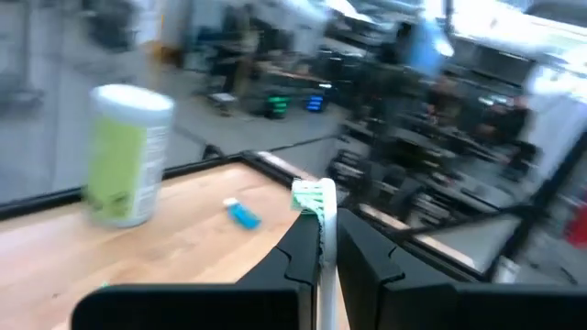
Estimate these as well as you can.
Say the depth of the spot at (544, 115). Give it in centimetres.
It's roughly 411.8 centimetres from the lens.

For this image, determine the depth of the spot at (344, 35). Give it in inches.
Close to 213.4 inches.

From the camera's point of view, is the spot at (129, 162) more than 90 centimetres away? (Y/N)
N

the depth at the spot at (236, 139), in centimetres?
380.0 centimetres.

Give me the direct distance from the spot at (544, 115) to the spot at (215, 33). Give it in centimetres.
Looks like 529.9 centimetres.

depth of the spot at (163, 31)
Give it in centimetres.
Around 537.5 centimetres.

